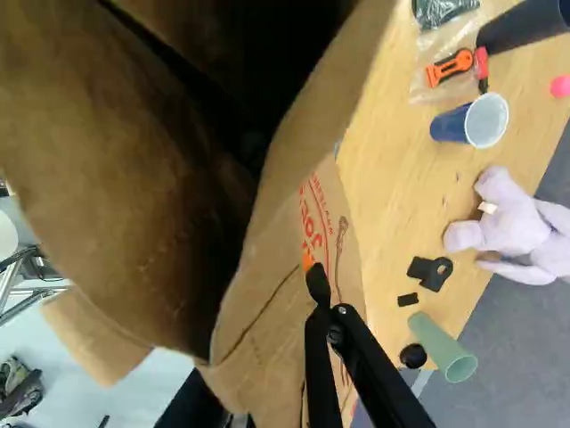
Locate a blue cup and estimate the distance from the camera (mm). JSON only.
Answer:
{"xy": [463, 121], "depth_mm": 392}

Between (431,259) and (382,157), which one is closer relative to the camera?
(382,157)

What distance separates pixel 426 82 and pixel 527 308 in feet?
2.19

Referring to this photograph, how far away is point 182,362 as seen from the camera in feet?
4.83

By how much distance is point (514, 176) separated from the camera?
1.833ft

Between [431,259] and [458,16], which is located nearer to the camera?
[458,16]

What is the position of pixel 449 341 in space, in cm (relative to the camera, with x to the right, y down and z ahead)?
(40.1, 30.6, 53.6)

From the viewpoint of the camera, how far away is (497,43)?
40.5cm

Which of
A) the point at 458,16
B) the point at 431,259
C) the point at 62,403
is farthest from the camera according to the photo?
the point at 62,403

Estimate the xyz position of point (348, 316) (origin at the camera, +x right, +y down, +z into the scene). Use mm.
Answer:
(32, 53, 121)

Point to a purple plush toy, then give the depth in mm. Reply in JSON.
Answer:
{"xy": [512, 224], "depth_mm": 458}

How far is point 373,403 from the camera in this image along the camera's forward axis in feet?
0.30

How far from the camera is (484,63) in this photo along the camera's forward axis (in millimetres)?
449

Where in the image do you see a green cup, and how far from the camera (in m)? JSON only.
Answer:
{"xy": [441, 349], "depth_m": 0.530}

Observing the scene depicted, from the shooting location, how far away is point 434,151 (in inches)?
20.03

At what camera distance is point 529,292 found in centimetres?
57.7

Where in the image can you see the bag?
[285,232]

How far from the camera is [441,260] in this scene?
1.958ft

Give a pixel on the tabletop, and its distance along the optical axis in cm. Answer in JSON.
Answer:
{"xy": [392, 170], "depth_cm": 51.0}

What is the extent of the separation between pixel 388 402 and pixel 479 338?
87.5cm

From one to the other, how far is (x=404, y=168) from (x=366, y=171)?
9.7 centimetres

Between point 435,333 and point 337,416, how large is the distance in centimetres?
65.7
